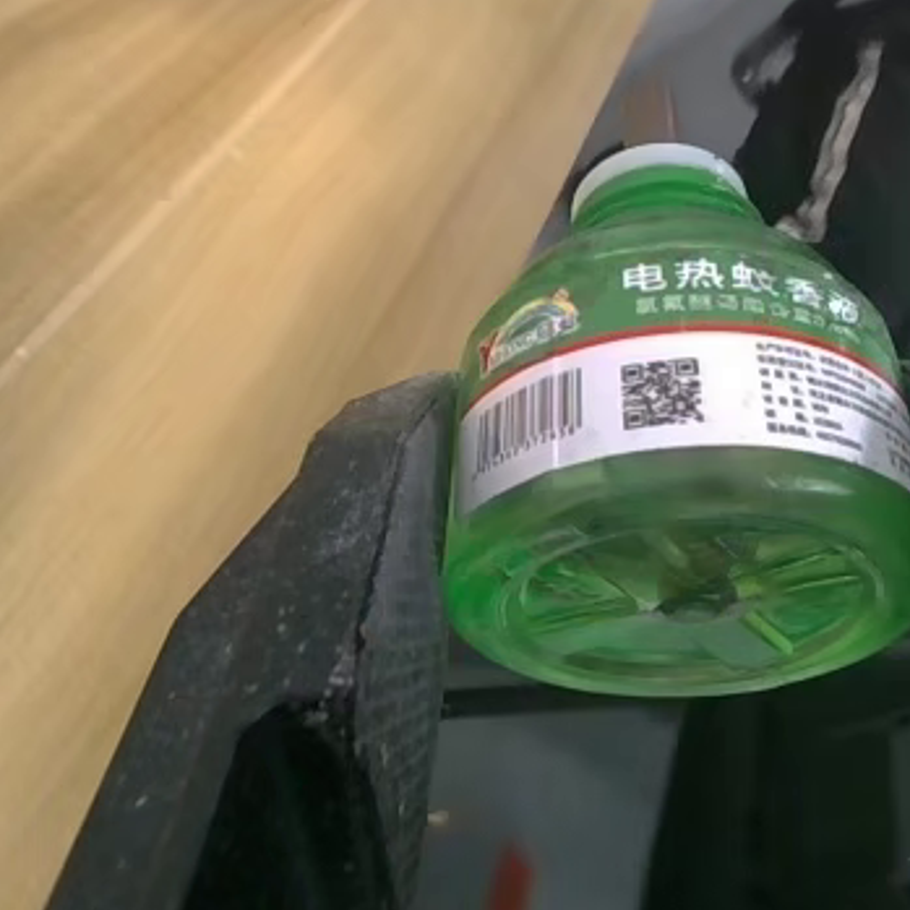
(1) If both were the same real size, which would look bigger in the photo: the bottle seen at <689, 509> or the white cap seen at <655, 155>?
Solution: the bottle
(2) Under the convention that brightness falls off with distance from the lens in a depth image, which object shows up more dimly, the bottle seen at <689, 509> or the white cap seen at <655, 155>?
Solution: the white cap
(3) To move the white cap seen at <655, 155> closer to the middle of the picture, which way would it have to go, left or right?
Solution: left
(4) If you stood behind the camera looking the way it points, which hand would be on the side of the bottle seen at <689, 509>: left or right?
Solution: right
